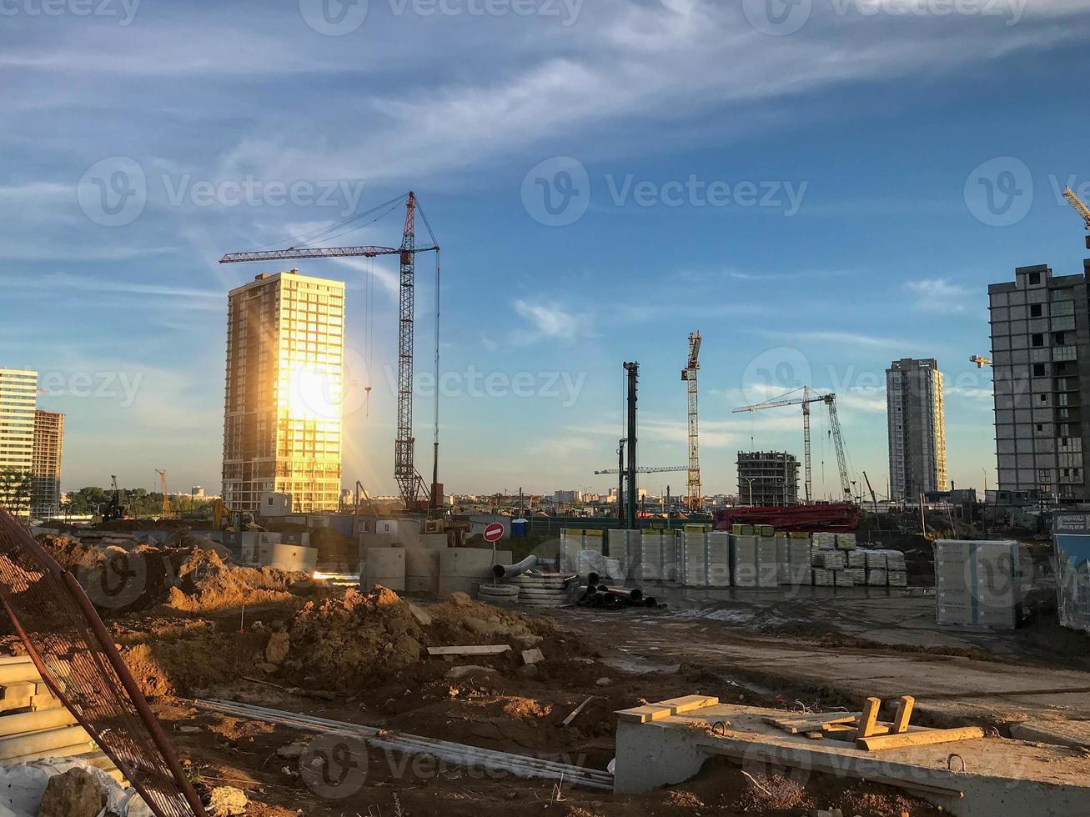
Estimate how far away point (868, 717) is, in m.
6.91
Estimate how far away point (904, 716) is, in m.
7.02
